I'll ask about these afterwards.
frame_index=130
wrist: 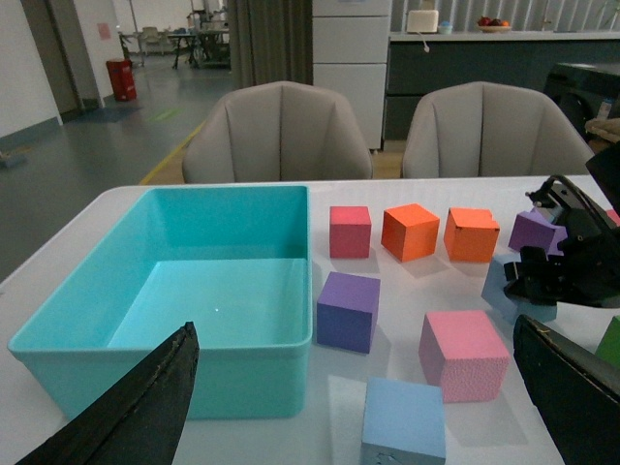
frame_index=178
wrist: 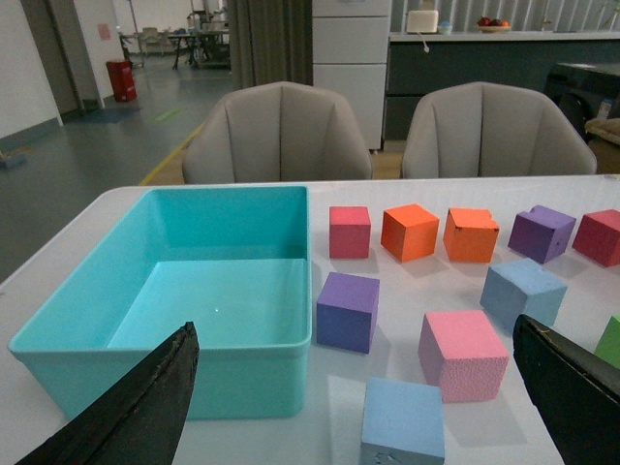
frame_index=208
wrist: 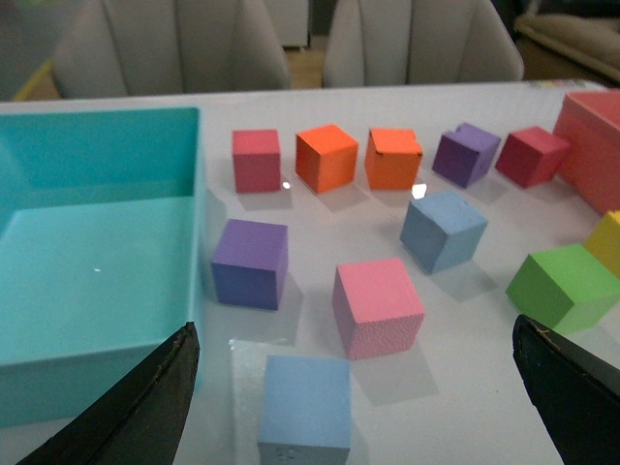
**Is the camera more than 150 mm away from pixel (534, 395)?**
No.

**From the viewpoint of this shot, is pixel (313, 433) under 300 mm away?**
Yes.

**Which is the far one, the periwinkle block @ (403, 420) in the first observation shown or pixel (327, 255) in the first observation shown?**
Pixel (327, 255) in the first observation shown.

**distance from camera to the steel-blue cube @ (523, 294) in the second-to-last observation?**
Around 413 mm.

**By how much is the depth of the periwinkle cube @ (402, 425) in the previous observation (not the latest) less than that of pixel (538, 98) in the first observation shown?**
685 mm.

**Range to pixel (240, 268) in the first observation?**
Around 564 mm.

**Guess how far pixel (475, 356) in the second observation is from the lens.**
Around 335 mm.

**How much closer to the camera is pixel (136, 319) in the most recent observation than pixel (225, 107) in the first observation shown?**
623 mm.

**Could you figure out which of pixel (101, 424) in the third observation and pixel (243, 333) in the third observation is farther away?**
Pixel (243, 333) in the third observation.

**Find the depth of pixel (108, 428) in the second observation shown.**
Around 65 mm.

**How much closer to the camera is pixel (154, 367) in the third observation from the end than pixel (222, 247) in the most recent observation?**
264 mm.

